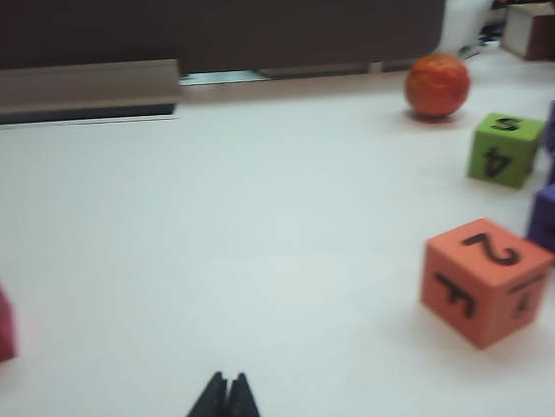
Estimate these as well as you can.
From the camera, how far is the spot at (151, 119)? Roughly is fine. Use a full sentence.
In this image, the depth of the spot at (151, 119) is roughly 25 inches.

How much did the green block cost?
I can't tell its price.

Estimate depth: the spot at (119, 218). Roughly is fine. Use a full sentence.
The spot at (119, 218) appears at a camera distance of 16 inches.

Camera-to-orange block at (485, 280) range? Roughly is fine. Use a full sentence.
Measured from the camera, the orange block at (485, 280) is 10 inches away.

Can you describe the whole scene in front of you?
I see a white table with an orange block, a green block and parts of blue-purple blocks on the right, along with a round orange-red object farther back. A dark panel stretches across the top, and part of a reddish-pink object shows at the left edge. My dark gripper tips are visible at the bottom.

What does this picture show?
It shows a white tabletop with colorful numbered blocks and a round orange-red object, with the tips of a dark gripper at the bottom edge.

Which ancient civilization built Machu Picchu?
Machu Picchu was built by the Inca.

